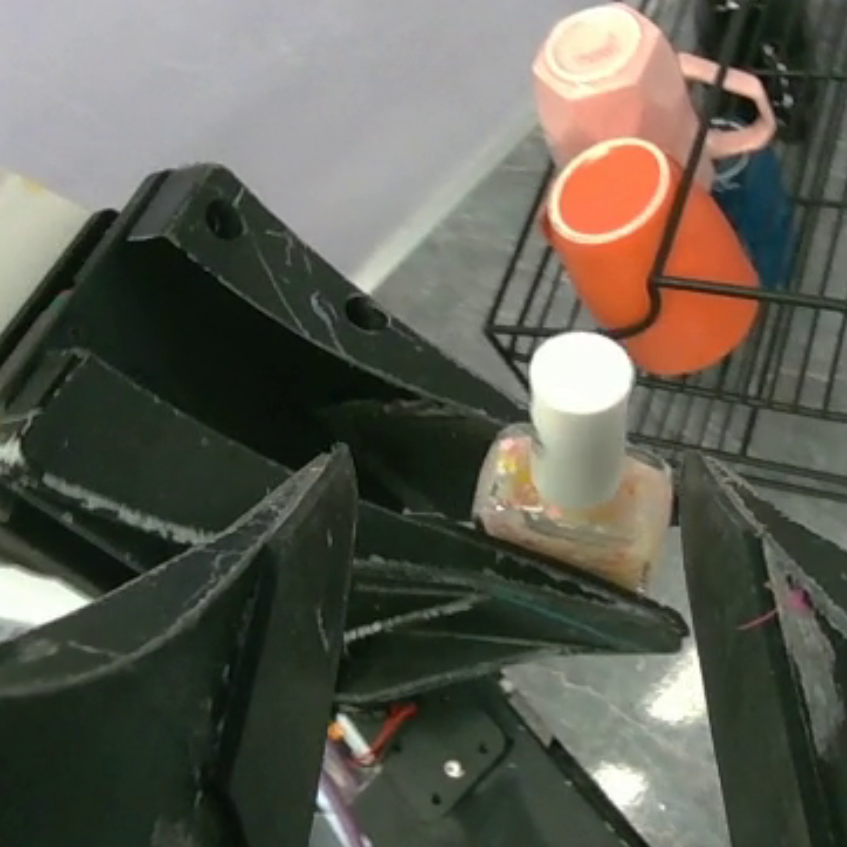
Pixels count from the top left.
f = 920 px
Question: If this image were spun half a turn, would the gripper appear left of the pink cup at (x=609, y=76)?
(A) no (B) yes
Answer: (A) no

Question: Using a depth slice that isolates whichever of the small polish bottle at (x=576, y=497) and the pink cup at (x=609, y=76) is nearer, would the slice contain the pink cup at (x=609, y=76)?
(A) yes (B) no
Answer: (B) no

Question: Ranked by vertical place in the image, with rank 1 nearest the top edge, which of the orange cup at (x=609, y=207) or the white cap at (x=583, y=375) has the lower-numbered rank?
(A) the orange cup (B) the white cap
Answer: (A) the orange cup

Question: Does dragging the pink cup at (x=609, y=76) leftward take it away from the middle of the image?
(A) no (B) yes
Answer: (A) no

